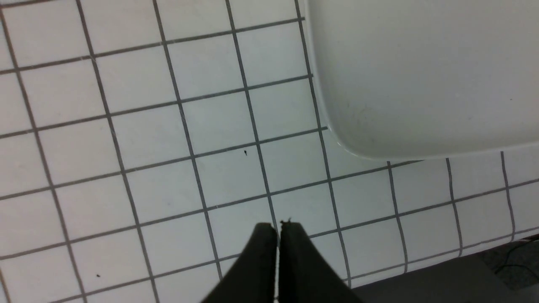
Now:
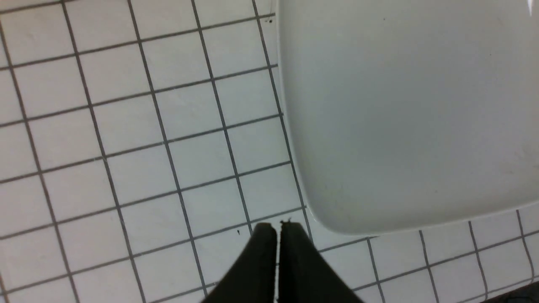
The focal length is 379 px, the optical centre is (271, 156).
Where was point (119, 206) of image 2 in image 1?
[110, 114]
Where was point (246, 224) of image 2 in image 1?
[254, 145]
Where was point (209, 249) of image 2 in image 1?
[213, 169]
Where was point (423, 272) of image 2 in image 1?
[447, 207]
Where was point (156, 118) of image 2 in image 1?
[154, 12]
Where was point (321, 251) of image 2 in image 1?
[337, 179]
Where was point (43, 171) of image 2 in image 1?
[21, 67]
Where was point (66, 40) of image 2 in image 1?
out of view
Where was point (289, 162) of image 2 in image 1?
[307, 76]
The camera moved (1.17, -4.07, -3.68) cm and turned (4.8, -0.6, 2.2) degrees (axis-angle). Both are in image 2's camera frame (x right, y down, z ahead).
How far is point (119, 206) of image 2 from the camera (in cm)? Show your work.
Match in image 1: (110, 114)
Lens distortion: small
Without the rotation = (110, 114) rotated by (-4.8, 0.6, -2.2) degrees = (115, 152)
Parallax in y = 152 - 206 = -54 px
Pixels from centre = 152 - 156 = -4 px
Depth = (focal length × move down - pixels from centre × move ahead) / parallax = (379 × (-4.07) - (-4) × (-3.68)) / (-54) = (-1542.53 - 14.72) / (-54) = -1557.25 / (-54) = 28.8 cm
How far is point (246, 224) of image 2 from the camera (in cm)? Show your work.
Match in image 1: (254, 145)
Lens distortion: small
Without the rotation = (254, 145) rotated by (-4.8, 0.6, -2.2) degrees = (258, 177)
Parallax in y = 177 - 224 = -47 px
Pixels from centre = 177 - 156 = 21 px
Depth = (focal length × move down - pixels from centre × move ahead) / parallax = (379 × (-4.07) - 21 × (-3.68)) / (-47) = (-1542.53 - (-77.28)) / (-47) = -1465.25 / (-47) = 31.2 cm
